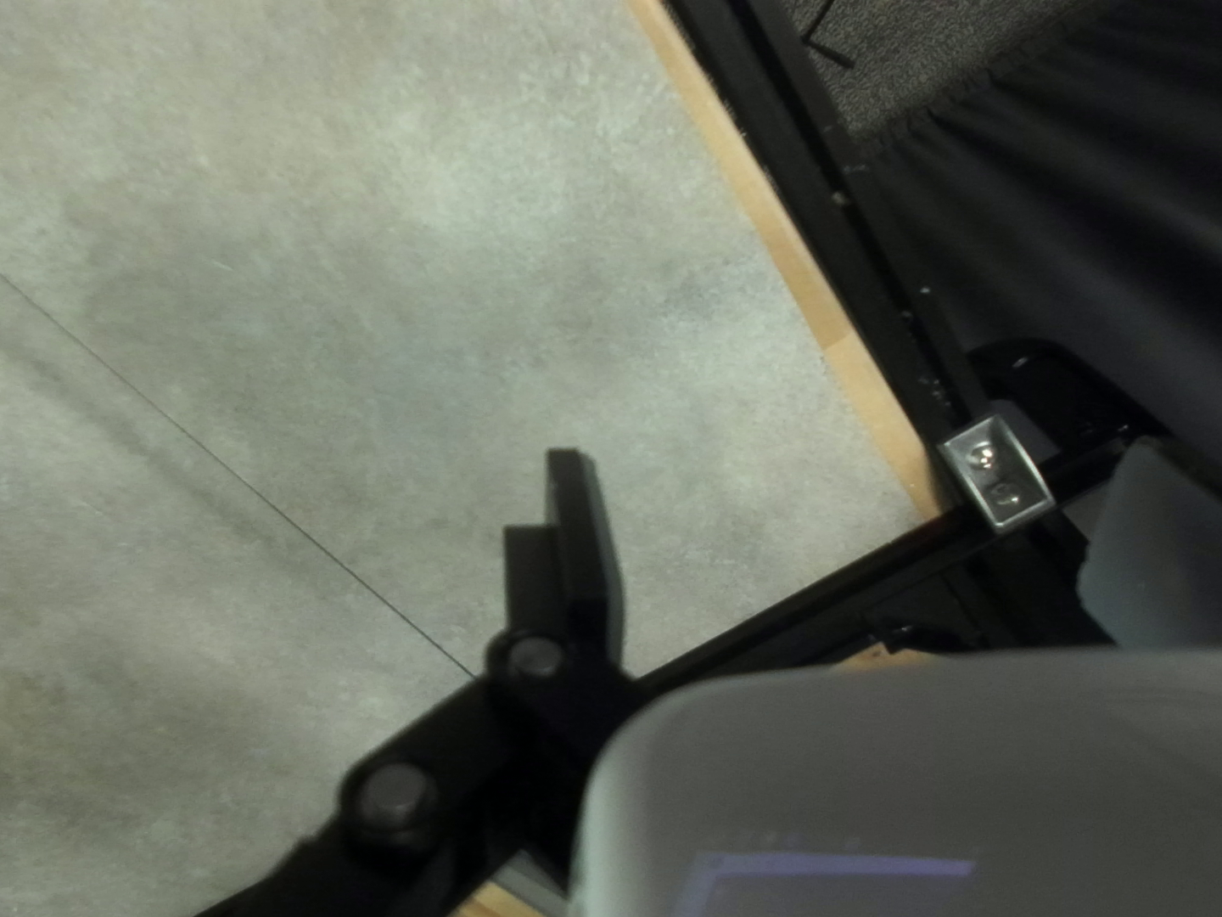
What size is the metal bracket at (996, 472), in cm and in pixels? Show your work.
Actual size: about 3.4 cm
Edges: (966, 427), (1028, 521)
Apparent size = sqrt((1028 - 966)^2 + (521 - 427)^2) = 113 px
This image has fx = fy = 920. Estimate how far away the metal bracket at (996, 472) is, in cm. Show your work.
Distance = focal length * actual size / apparent size = 920 * 3.4 / 113 = 27.7 cm
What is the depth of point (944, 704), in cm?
7.8
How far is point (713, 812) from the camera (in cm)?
7.1
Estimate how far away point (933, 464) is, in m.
0.29
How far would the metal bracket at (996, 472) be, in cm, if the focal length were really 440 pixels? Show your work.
Distance = focal length * actual size / apparent size = 440 * 3.4 / 113 = 13.2 cm
